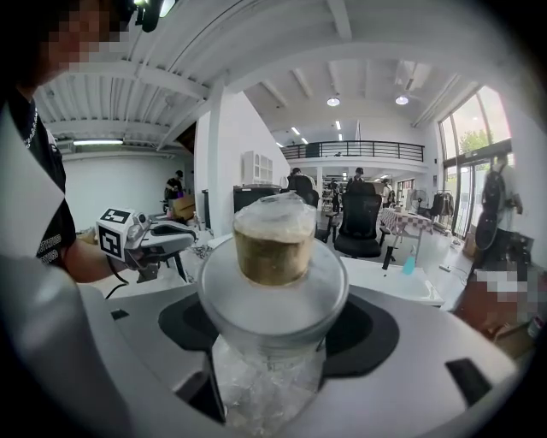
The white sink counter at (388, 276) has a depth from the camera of 0.69 m.
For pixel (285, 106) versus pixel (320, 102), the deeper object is pixel (285, 106).
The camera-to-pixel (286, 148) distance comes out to 6.92 m.
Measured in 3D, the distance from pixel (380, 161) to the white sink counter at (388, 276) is 6.31 m.
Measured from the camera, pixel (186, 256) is 1.33 m away.
